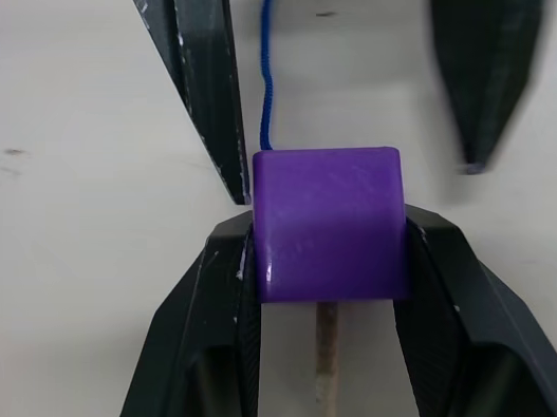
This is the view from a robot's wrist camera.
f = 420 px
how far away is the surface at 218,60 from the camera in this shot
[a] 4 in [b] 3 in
[b]
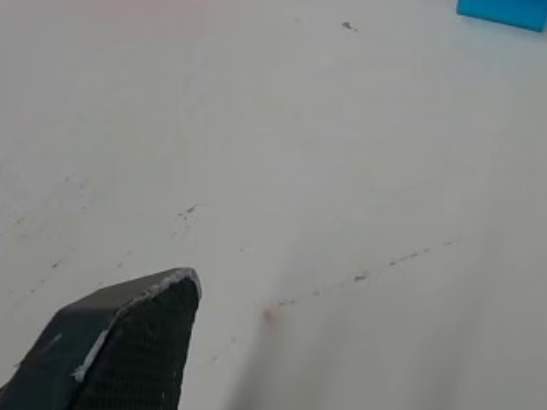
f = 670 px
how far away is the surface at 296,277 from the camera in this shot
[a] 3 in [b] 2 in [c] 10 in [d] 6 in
[d]
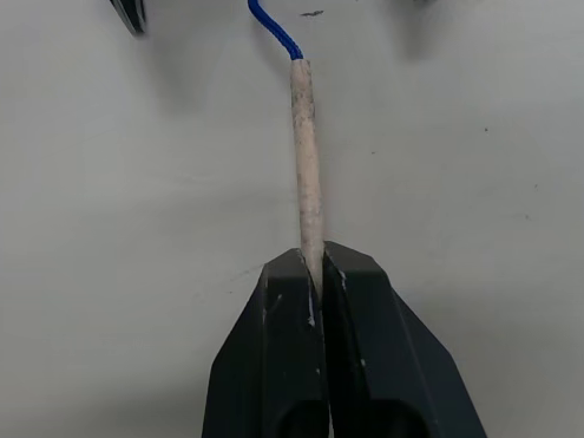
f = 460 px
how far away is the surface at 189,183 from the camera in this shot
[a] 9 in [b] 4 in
[b]
